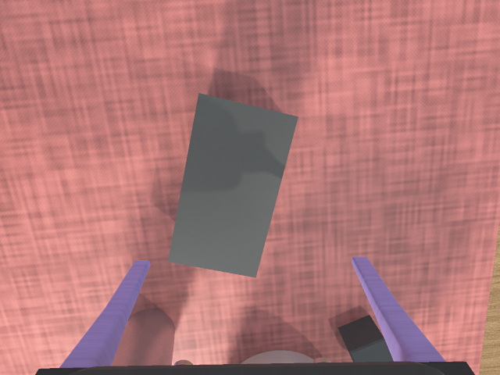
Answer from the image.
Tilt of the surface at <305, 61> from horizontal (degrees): 0
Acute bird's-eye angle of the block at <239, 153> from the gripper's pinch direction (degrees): 76
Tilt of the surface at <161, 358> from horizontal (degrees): 87
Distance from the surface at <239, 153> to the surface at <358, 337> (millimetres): 197
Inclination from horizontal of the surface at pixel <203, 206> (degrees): 0
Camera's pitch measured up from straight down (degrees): 15
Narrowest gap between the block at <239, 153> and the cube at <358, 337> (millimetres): 118
